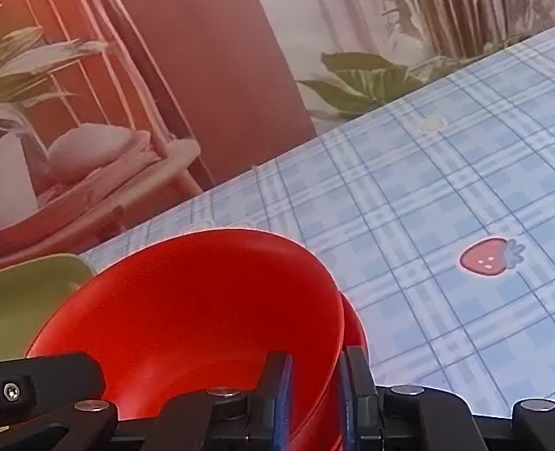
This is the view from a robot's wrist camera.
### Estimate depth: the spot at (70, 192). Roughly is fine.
58 cm

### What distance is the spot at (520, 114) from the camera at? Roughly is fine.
34 cm

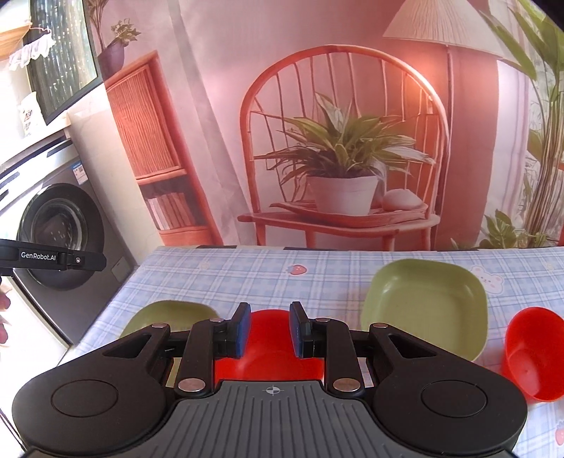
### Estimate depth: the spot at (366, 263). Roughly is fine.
38 cm

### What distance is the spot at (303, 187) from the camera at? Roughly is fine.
53 cm

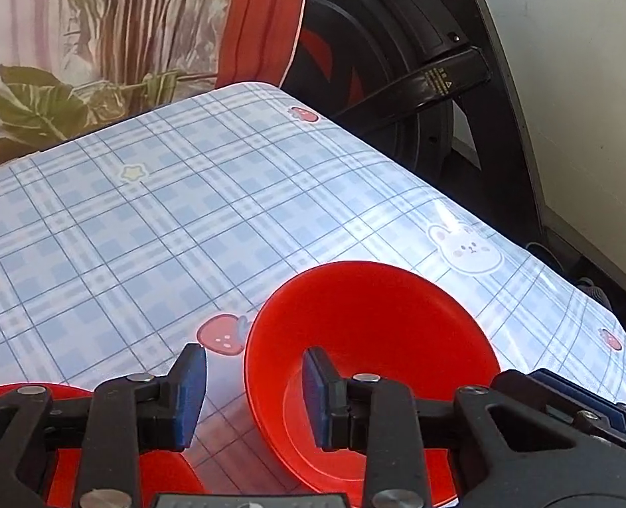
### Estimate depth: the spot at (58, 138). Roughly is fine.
46 cm

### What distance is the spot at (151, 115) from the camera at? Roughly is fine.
35 cm

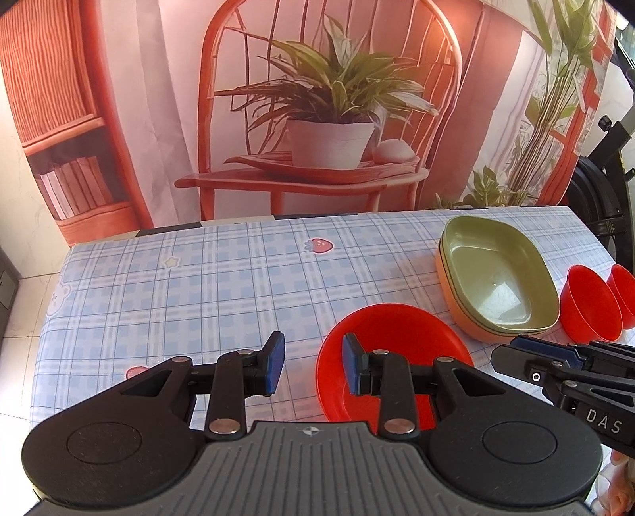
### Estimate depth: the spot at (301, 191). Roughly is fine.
51 cm

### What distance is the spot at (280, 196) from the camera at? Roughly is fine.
51 cm

